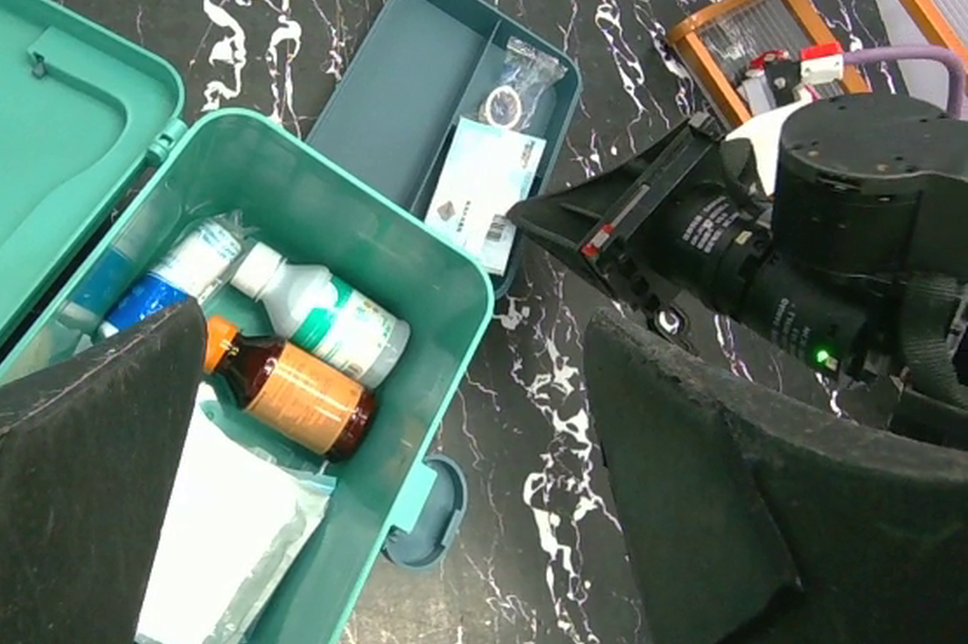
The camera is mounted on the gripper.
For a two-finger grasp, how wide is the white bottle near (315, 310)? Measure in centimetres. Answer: Around 4.2 centimetres across.
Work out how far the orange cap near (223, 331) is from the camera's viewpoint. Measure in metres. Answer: The camera is 0.353 metres from the orange cap near (223, 331).
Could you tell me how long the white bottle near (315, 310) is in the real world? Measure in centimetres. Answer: About 10.1 centimetres, I think.
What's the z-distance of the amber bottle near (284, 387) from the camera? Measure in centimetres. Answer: Approximately 34.7 centimetres.
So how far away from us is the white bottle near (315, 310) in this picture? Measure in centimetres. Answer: About 36.5 centimetres from the camera.
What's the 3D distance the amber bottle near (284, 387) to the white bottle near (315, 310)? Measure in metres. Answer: Around 0.044 metres.
